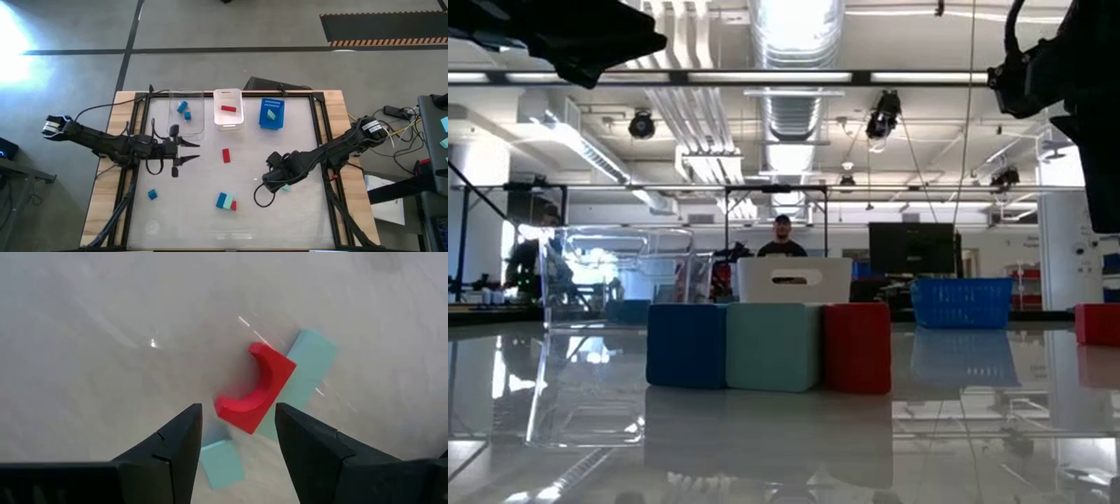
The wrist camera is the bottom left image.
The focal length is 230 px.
**What does the teal cube seen at (220, 463) measure across? Answer in a sentence.**
The real width of the teal cube seen at (220, 463) is roughly 3.0 cm.

**Checking: how far is the teal cube seen at (220, 463) from my camera right now? Answer in a sentence.**
The teal cube seen at (220, 463) appears at a camera distance of 18.5 cm.

**What distance separates the teal bar seen at (309, 355) from the red arch block seen at (257, 390)? Answer in a sentence.**
The segment joining the teal bar seen at (309, 355) and the red arch block seen at (257, 390) has a length of 5.1 cm.

**How far back from the lens is the red arch block seen at (257, 390)? Answer in a sentence.**
The red arch block seen at (257, 390) is at a depth of 18.5 cm.

